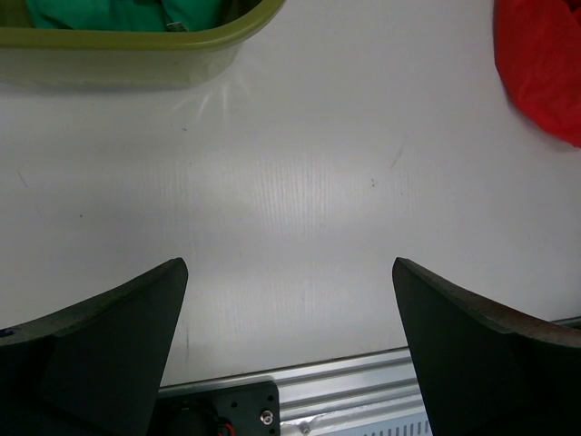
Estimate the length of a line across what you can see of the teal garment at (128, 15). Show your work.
Actual size ≈ 15.2 cm
Endpoints: (30, 15), (217, 15)
Apparent size = 217 - 30 = 187 px
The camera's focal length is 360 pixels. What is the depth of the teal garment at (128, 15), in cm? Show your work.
Distance = focal length * actual size / apparent size = 360 * 15.2 / 187 = 29.3 cm
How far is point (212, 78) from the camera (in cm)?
35.0
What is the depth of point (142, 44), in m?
0.179
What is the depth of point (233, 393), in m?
0.386
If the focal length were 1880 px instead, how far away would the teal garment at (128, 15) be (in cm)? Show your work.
Distance = focal length * actual size / apparent size = 1880 * 15.2 / 187 = 152.8 cm
